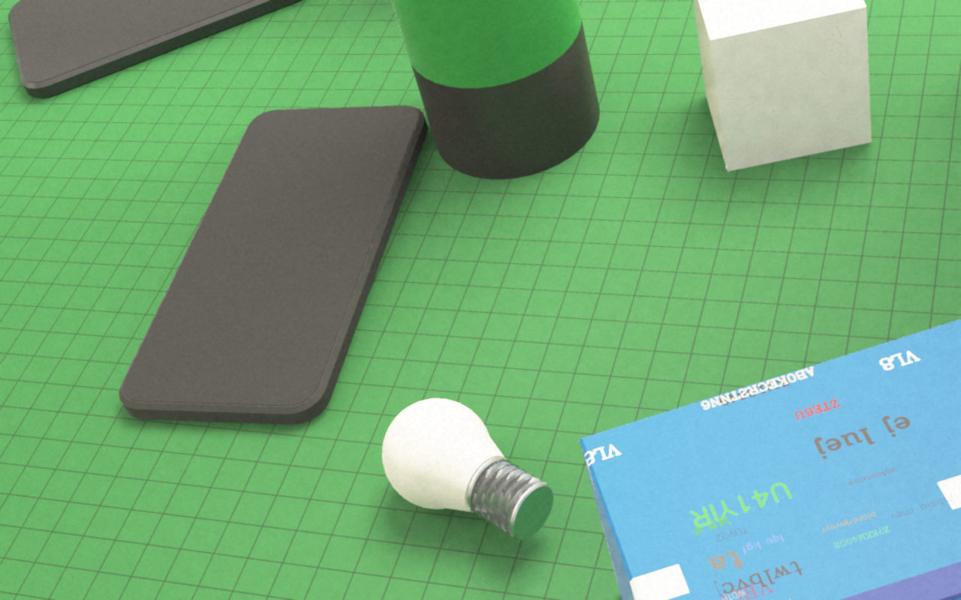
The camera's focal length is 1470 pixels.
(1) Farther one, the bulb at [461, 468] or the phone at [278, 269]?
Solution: the phone
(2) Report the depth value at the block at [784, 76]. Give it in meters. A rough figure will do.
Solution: 0.46 metres
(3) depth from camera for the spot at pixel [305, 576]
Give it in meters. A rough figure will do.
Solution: 0.41 metres
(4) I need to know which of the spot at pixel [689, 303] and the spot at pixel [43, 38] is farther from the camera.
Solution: the spot at pixel [43, 38]
